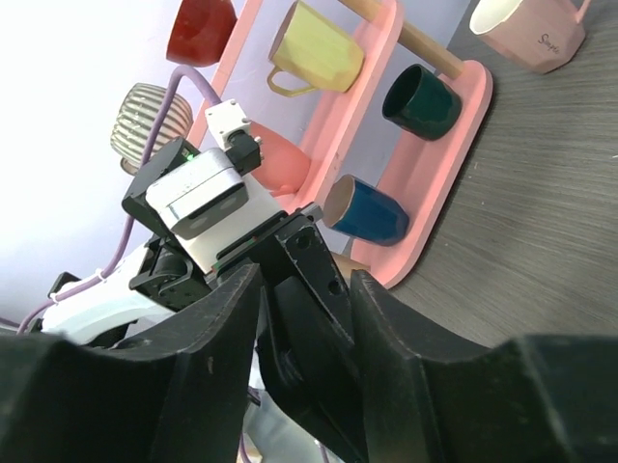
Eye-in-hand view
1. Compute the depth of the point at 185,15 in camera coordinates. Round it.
43 centimetres
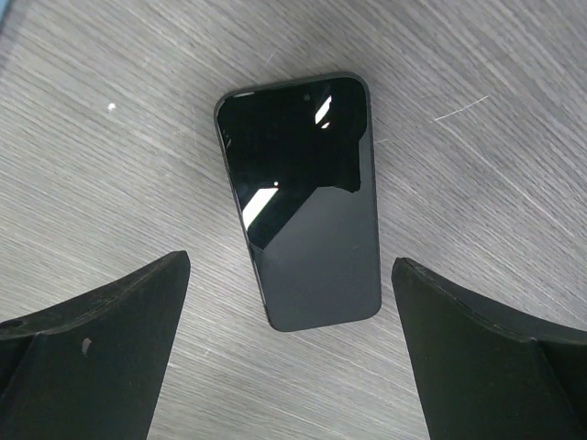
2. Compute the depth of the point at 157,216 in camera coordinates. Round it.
19 centimetres
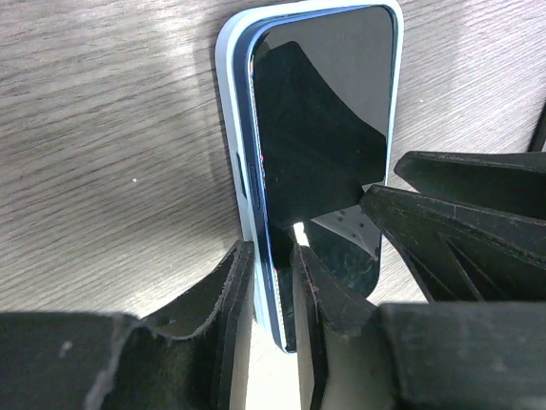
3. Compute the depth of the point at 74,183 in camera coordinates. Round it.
11 centimetres
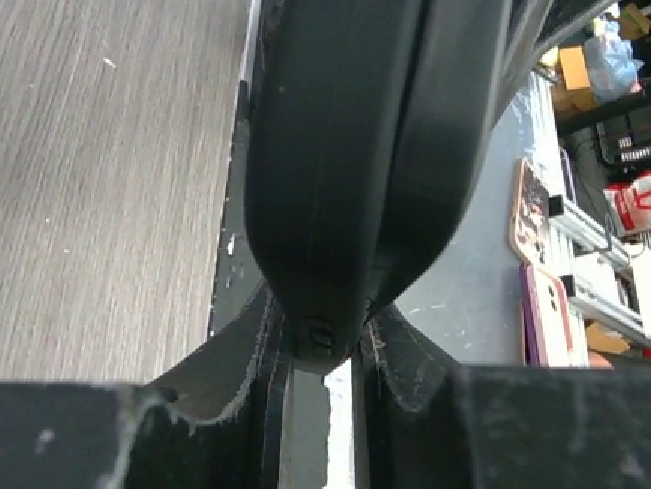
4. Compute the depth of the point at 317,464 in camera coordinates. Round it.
40 centimetres
